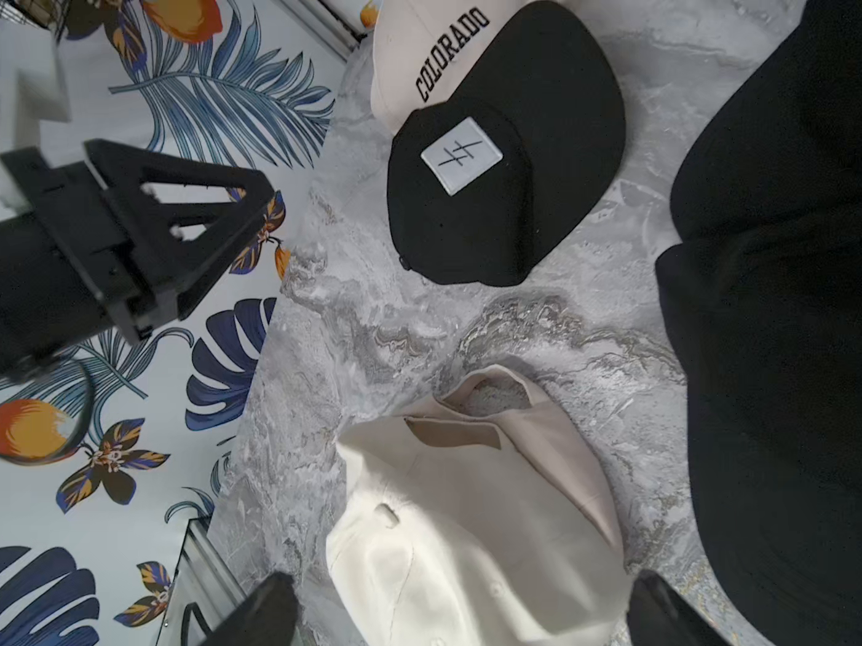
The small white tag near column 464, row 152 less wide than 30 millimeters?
no
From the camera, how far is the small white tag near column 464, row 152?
~32.7 centimeters
